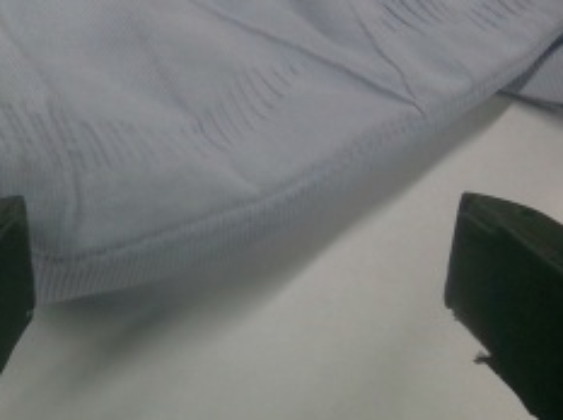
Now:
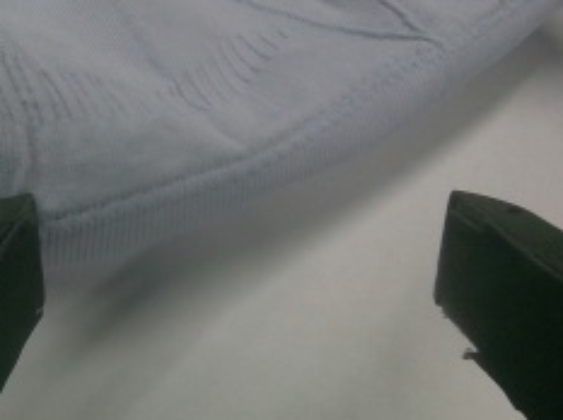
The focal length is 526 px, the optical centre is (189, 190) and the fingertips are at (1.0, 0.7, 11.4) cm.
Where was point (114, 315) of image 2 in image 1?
[127, 338]
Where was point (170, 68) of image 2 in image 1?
[193, 106]
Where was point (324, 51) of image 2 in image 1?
[330, 91]
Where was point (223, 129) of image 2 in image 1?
[240, 171]
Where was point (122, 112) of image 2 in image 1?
[152, 158]
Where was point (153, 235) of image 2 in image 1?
[177, 267]
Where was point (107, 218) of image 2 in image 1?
[140, 253]
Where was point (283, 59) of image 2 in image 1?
[295, 97]
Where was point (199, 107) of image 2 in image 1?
[219, 146]
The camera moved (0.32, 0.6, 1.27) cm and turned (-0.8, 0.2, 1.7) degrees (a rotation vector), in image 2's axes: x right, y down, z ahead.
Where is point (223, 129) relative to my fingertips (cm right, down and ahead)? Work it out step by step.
Same point in image 1: (240, 171)
Lens distortion: small
Without the rotation = (240, 171) rotated by (0.8, -0.2, -1.7) degrees = (237, 162)
Parallax in y = 162 - 129 = 33 px
Pixels from centre = 162 - 190 = -28 px
Depth = (focal length × move down - pixels from centre × move ahead) / parallax = (526 × 0.6 - (-28) × 1.27) / 33 = (315.6 - (-35.56)) / 33 = 351.16 / 33 = 10.6 cm
Right of the camera = (x - centre x) × depth / focal length = (223 - 189) × 10.6 / 526 = 0.7 cm
Down from the camera = (y - centre y) × depth / focal length = (129 - 190) × 10.6 / 526 = -1.2 cm
From the fingertips = (right, down, depth) - fingertips = (0.7, -1.2, 10.6) - (1.0, 0.7, 11.4) = (-0.3, -1.9, -0.8) cm
Would closing now pinch that exact spot? no
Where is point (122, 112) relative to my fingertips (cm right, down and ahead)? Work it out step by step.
Same point in image 1: (152, 158)
Lens distortion: small
Without the rotation = (152, 158) rotated by (0.8, -0.2, -1.7) degrees = (149, 152)
Parallax in y = 152 - 112 = 40 px
Pixels from centre = 152 - 190 = -38 px
Depth = (focal length × move down - pixels from centre × move ahead) / parallax = (526 × 0.6 - (-38) × 1.27) / 40 = (315.6 - (-48.26)) / 40 = 363.86 / 40 = 9.1 cm
Right of the camera = (x - centre x) × depth / focal length = (122 - 189) × 9.1 / 526 = -1.2 cm
Down from the camera = (y - centre y) × depth / focal length = (112 - 190) × 9.1 / 526 = -1.3 cm
From the fingertips = (right, down, depth) - fingertips = (-1.2, -1.3, 9.1) - (1.0, 0.7, 11.4) = (-2.2, -2.0, -2.3) cm
Would closing now pinch that exact spot? no
